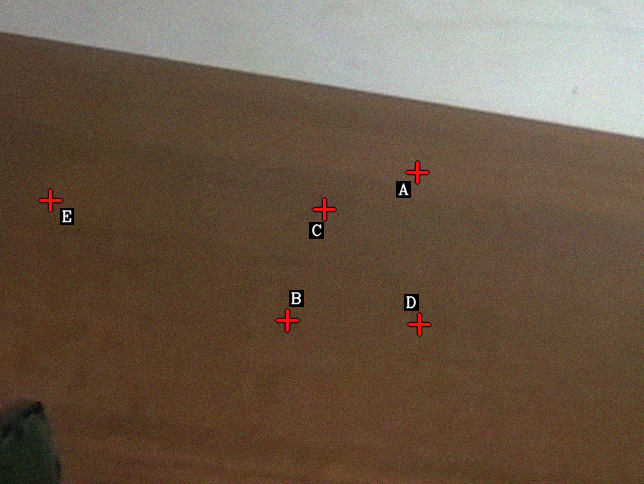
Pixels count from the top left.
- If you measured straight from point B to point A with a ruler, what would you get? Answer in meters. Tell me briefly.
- Measured in 3D, the distance from point B to point A is 0.191 m.
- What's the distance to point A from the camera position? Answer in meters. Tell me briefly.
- Point A has a depth from the camera of 0.516 m.
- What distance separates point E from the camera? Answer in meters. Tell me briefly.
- Point E sits 0.444 m from the camera.
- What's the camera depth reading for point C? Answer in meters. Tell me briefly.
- In this image, the depth of point C is roughly 0.462 m.
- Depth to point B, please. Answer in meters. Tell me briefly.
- Measured from the camera, point B is 0.372 m away.
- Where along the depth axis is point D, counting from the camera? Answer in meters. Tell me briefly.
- Point D sits 0.379 m from the camera.
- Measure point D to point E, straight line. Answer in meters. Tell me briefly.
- From point D to point E it is 0.235 m.
